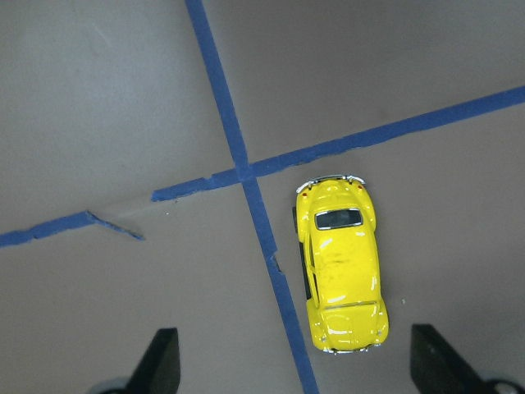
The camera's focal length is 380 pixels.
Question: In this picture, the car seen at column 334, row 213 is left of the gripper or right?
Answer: Going by the photo, right.

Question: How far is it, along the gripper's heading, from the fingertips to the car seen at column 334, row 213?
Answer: It's 5.7 centimetres.

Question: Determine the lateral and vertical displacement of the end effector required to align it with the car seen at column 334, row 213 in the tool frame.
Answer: Move the gripper 2.7 centimetres to the right and 4.4 centimetres up.

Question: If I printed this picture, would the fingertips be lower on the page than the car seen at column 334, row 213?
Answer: Yes.

